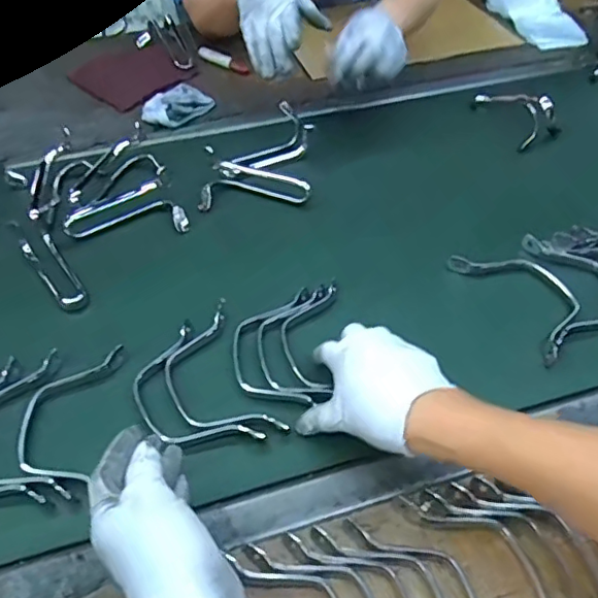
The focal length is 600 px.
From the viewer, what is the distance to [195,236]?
652 mm

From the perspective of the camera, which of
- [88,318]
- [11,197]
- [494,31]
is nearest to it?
[88,318]

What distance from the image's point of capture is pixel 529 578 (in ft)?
1.376

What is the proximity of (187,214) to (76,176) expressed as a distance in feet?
0.539

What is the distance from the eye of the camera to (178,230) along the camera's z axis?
0.655 metres

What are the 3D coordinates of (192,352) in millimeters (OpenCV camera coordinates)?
(-96, 48, 540)

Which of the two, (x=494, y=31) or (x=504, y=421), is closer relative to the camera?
(x=504, y=421)

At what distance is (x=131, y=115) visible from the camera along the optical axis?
830mm

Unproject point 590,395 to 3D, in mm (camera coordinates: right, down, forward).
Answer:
(250, 83, 517)

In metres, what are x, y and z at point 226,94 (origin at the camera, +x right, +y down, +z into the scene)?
(-0.106, -0.298, 0.877)

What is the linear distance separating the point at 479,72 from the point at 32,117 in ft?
2.189

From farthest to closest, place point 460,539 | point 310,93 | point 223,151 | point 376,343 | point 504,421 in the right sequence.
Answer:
point 310,93, point 223,151, point 376,343, point 460,539, point 504,421

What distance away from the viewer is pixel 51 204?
672 mm

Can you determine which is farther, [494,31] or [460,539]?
[494,31]

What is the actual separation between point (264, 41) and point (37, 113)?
338mm

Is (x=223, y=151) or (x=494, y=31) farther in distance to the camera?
(x=494, y=31)

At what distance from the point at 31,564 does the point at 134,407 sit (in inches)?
5.26

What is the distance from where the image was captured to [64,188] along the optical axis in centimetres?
71.4

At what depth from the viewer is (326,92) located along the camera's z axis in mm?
865

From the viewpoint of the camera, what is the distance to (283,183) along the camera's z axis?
2.256 ft

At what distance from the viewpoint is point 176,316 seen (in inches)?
22.69

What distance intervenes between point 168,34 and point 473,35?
52.7 centimetres

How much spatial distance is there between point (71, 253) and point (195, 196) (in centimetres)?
15.0
